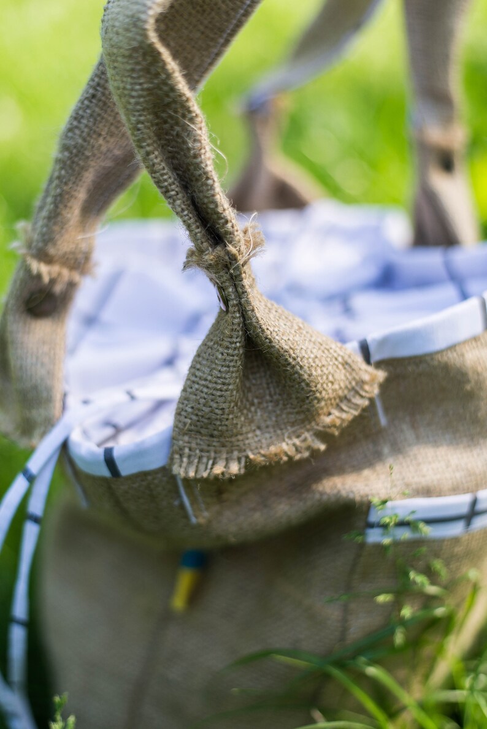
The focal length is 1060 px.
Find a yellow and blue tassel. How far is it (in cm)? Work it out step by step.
Location: (187, 579)
Endpoints: (176, 612), (197, 550)
Span in pixels = sqrt((197 - 176)^2 + (612 - 550)^2) = 65 px
True span ≈ 2.8 cm
Depth = focal length * true span / span in pixels = 1060 * 2.8 / 65 = 45.7 cm
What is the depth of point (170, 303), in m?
0.522
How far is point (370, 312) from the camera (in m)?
0.474
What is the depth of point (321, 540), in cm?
42.9
